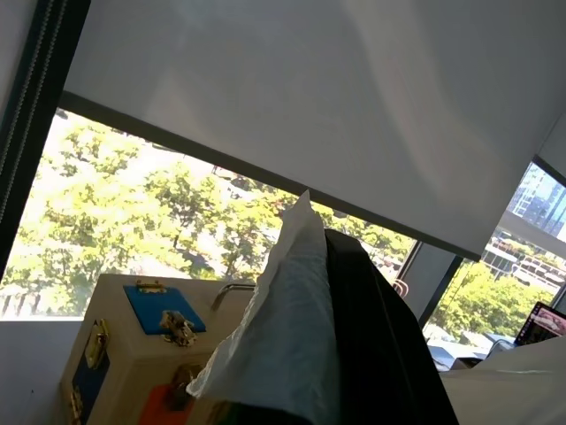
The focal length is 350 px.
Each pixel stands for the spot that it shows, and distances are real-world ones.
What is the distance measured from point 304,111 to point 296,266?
71.8 centimetres

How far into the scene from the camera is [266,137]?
738mm

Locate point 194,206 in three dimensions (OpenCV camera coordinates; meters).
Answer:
(-0.200, -0.016, 0.811)

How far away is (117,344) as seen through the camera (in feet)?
1.07

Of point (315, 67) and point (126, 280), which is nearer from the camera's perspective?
point (126, 280)

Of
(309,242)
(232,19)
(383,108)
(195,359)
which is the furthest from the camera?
(383,108)

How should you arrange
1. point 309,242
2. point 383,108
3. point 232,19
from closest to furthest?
point 309,242, point 232,19, point 383,108

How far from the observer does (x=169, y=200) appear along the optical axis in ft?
2.56

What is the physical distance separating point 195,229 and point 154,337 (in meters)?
0.53

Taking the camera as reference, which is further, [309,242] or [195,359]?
[195,359]

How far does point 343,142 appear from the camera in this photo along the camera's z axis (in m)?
0.83

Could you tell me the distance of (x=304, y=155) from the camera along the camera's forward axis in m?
0.80

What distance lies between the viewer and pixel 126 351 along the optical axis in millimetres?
311

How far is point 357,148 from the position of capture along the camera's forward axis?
0.86 m

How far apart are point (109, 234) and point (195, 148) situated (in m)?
0.28

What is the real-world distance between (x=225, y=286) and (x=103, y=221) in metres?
0.44

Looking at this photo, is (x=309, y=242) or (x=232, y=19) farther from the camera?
(x=232, y=19)

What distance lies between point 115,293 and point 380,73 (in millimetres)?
721

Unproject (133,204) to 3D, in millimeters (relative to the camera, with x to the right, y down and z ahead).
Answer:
(-316, -20, 749)

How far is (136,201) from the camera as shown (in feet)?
2.46

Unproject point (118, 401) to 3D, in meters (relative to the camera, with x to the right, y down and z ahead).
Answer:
(-0.141, 0.164, 0.303)

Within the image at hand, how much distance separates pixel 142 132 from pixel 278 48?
0.30 metres

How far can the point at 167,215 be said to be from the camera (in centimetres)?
79.3
